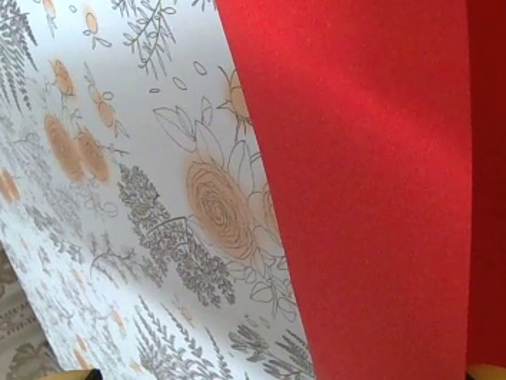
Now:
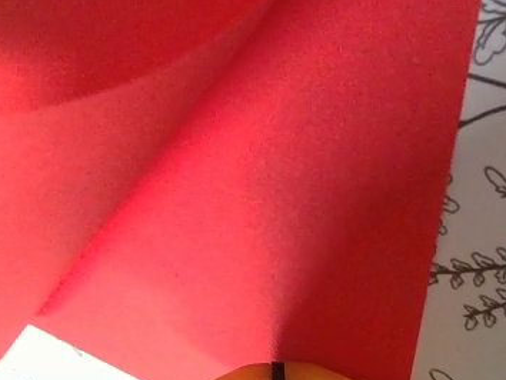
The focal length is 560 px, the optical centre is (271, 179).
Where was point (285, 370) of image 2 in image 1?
on the gripper
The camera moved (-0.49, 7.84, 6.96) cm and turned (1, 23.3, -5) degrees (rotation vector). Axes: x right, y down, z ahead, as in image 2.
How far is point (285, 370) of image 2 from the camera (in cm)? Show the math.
In image 1: it moves with the camera, so can't triangulate
Depth by eye ≈ 8.6 cm
